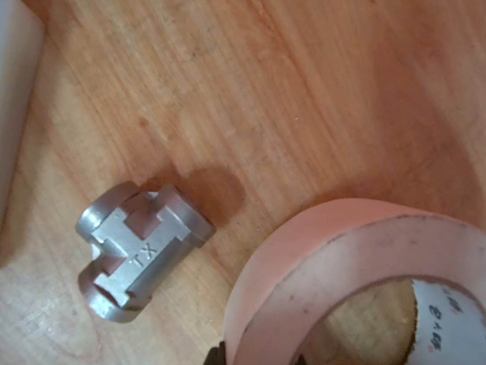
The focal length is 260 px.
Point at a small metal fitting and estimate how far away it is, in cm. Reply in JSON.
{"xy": [140, 229], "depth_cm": 9.1}
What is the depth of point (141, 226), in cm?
9.1
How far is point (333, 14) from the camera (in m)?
0.12
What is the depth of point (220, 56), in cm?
11.4
